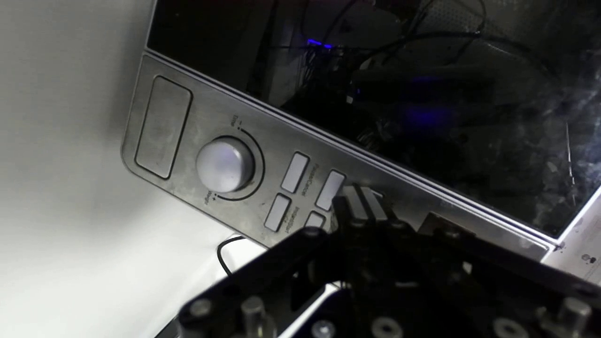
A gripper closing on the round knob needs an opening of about 3.3 cm.
